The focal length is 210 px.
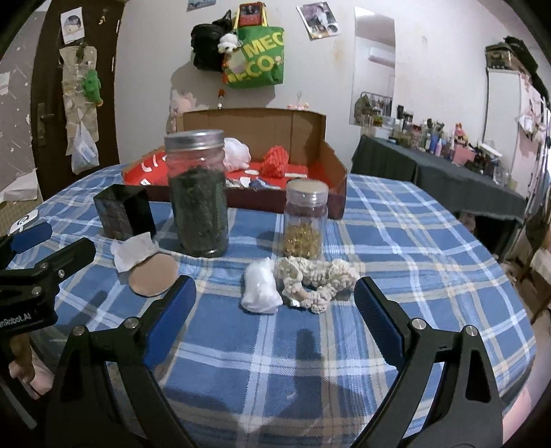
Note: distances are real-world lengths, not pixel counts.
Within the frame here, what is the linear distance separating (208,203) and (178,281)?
3.85 inches

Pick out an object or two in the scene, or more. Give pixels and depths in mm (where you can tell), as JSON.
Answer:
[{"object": "cream knobbly scrunchie", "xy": [315, 279], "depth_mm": 181}, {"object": "cluttered dark table", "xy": [440, 165]}, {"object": "white soft wad", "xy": [260, 292], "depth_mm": 157}]

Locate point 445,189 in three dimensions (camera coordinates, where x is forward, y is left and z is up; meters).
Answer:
(0.662, -0.711, 0.128)

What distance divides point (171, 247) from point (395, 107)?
4.889 feet

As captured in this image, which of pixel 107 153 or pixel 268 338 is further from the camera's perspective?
pixel 107 153

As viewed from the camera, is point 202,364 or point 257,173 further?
point 257,173

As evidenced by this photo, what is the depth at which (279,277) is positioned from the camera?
17.1cm

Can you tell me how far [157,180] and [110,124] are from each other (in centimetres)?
147.5

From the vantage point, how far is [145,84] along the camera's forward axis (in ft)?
3.568

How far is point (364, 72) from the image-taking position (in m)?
1.007

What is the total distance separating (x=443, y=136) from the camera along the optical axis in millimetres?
991

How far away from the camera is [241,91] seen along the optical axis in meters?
1.137

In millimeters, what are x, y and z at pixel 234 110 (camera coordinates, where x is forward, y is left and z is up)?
(457, 95, 263)

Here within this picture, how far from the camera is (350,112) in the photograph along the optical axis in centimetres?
115.4

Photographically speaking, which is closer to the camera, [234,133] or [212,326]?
[212,326]

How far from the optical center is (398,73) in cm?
96.9

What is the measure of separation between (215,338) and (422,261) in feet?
0.762

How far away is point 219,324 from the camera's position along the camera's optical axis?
0.484 ft
